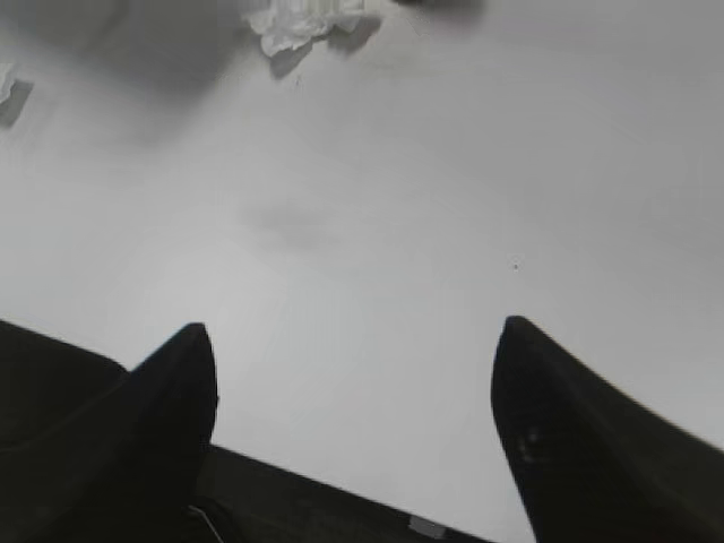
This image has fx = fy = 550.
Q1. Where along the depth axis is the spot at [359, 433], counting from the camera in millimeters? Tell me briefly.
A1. Close to 296 millimetres.

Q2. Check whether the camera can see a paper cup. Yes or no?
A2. no

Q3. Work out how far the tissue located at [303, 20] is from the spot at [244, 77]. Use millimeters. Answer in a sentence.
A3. That's roughly 58 millimetres.

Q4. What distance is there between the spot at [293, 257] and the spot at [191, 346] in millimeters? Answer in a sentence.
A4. I'd say 233 millimetres.

